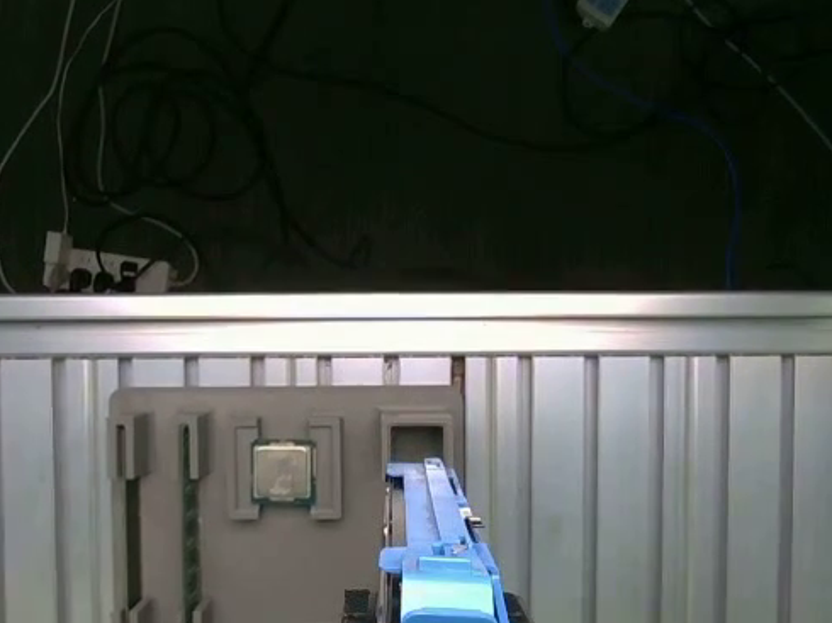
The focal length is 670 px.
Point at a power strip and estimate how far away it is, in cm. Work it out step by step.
Pixel: (65, 260)
Opposite edges: (45, 260), (172, 270)
Size in pixels = √((172 − 45)² + (270 − 260)²) = 127 px
Real size ≈ 22.5 cm
Distance = focal length × real size / size in pixels = 670 × 22.5 / 127 = 118.7 cm
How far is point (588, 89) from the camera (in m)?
1.230
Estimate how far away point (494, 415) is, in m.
0.405
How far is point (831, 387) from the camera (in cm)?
40.5
